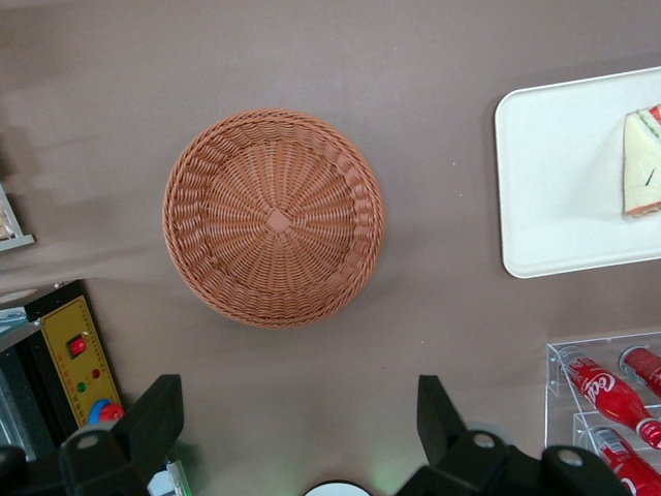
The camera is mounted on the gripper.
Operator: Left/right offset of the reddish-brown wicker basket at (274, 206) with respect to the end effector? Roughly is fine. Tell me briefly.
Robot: Roughly 7 centimetres to the left.
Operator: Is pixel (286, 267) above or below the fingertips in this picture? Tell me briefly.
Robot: Pixel (286, 267) appears above the fingertips in the picture.
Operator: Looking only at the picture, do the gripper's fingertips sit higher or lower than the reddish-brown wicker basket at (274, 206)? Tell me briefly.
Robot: In the picture, the gripper's fingertips appear lower than the reddish-brown wicker basket at (274, 206).
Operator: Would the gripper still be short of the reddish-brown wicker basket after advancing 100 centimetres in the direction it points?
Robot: nope
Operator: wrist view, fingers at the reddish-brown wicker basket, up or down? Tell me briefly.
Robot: I'd say up.
